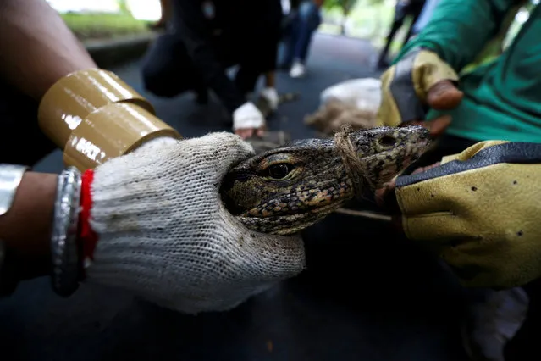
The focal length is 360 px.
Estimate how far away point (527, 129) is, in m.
0.289
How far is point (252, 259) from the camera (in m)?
0.223
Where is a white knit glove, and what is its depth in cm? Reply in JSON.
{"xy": [181, 229], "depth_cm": 20.3}
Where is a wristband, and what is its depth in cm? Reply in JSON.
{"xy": [66, 235], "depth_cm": 17.7}
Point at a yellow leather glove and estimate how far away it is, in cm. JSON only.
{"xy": [416, 88], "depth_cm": 32.4}
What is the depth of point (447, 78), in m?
0.309
